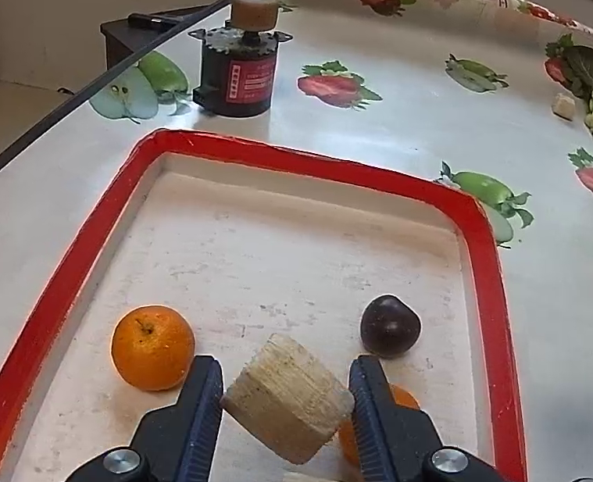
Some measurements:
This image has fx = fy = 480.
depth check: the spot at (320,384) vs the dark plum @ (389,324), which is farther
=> the dark plum @ (389,324)
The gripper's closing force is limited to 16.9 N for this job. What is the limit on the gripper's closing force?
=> 16.9 N
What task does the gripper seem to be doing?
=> Picking up or placing a pale chunk at the tray
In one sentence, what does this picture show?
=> A two-fingered gripper holds a pale chunk above a red-rimmed white tray containing fruit on a fruit-patterned tabletop.
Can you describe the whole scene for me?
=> A gripper with two dark fingers holds a pale, tan chunk over a white tray with a red rim. In the tray are an orange citrus fruit, a dark round fruit and another orange item partly hidden by the gripper. The tray sits on a surface printed with strawberries and green fruit, and a black cylindrical device with a red label stands behind it.
